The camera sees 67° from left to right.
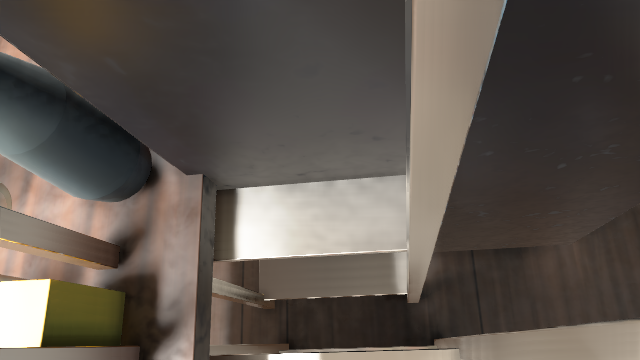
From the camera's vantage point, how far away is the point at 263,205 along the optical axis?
0.699 m

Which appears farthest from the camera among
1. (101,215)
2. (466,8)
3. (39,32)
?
(101,215)

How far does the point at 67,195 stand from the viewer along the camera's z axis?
676 millimetres

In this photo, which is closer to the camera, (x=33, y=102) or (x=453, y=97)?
(x=453, y=97)

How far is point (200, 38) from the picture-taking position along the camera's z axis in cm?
36.6

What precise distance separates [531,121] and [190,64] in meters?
0.356

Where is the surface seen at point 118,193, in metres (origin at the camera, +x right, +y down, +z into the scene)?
(-0.257, 0.017, 0.624)

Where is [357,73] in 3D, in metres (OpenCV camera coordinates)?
(0.032, -0.092, 0.420)

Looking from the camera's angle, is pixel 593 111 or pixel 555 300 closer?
pixel 593 111

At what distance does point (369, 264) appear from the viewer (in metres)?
1.261

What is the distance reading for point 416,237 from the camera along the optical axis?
495mm

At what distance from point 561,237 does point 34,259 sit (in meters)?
1.059

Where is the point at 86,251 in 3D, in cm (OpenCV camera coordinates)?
(-27.2, 8.3, 56.9)

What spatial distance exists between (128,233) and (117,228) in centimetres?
1.8

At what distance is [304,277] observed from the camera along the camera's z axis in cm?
127.8

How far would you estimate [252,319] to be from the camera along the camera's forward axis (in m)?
1.379

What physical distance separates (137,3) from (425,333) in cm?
116.8

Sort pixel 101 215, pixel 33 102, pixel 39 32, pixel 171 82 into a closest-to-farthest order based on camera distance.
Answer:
pixel 39 32 → pixel 171 82 → pixel 33 102 → pixel 101 215

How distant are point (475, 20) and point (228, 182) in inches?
22.01

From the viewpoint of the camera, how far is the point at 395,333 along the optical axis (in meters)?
1.304

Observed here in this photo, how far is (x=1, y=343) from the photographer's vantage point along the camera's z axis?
1.554ft

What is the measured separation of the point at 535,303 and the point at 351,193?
0.838 metres

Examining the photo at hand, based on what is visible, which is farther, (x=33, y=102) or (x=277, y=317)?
(x=277, y=317)
